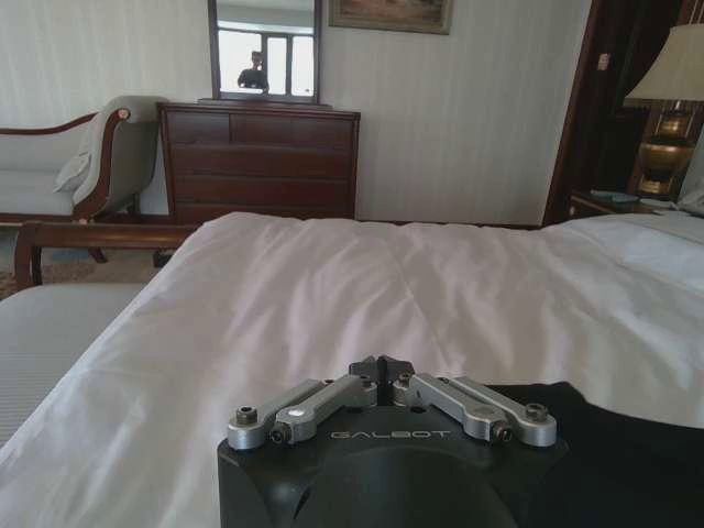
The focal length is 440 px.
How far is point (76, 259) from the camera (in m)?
2.49
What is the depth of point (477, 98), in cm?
307.6
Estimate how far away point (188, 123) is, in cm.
248.7
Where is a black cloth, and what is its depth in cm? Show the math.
Location: (250, 77)
Edges: (239, 76), (266, 81)
Span in the image = √((266 − 239)² + (81 − 76)²) = 27 px
Actual span ≈ 17.7 cm
Distance = focal length × actual span / span in the image = 440 × 17.7 / 27 = 288.4 cm
